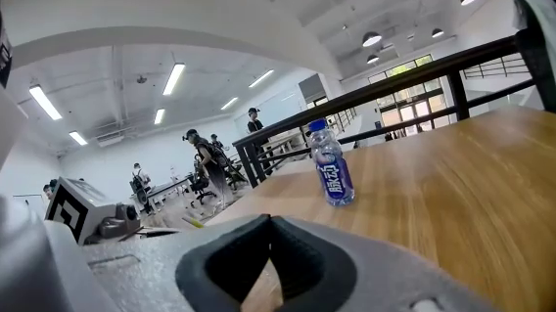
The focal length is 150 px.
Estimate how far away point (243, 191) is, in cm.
355.9
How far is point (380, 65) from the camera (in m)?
4.698
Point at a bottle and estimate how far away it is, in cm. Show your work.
Position in the image: (330, 163)
Opposite edges: (316, 167), (344, 157)
Apparent size = sqrt((344 - 316)^2 + (167 - 157)^2) = 30 px
Real size: about 6.4 cm
Depth = focal length * real size / apparent size = 150 * 6.4 / 30 = 32.0 cm
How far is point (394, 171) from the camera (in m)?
0.330
